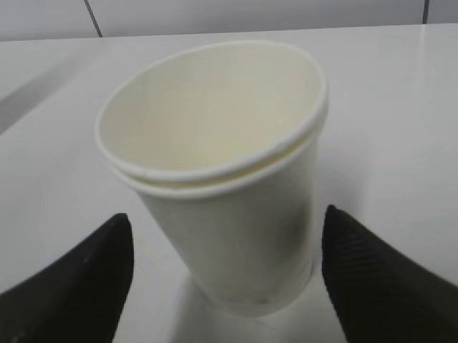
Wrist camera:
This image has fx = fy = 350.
whats the distance gripper tips -> the cup
Report lengths in inches.
Answer: 1.8 inches.
